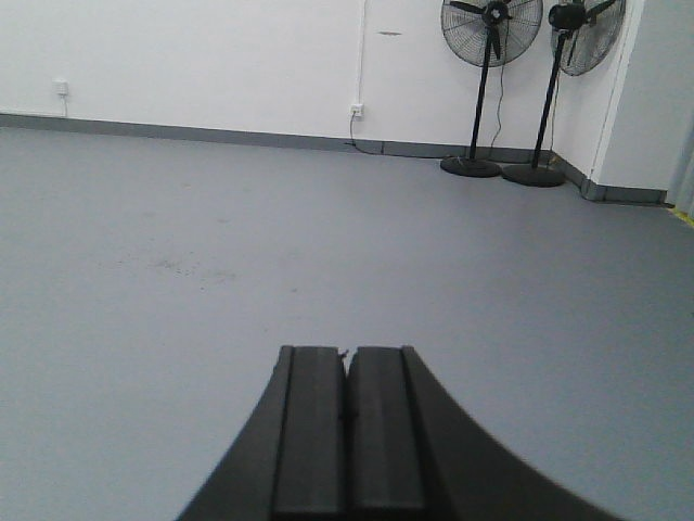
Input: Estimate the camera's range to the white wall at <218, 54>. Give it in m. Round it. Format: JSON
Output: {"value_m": 3.6}
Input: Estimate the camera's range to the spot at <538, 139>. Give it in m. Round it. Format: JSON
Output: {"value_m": 3.3}
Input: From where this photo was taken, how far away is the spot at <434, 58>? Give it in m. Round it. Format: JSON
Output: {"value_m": 3.5}
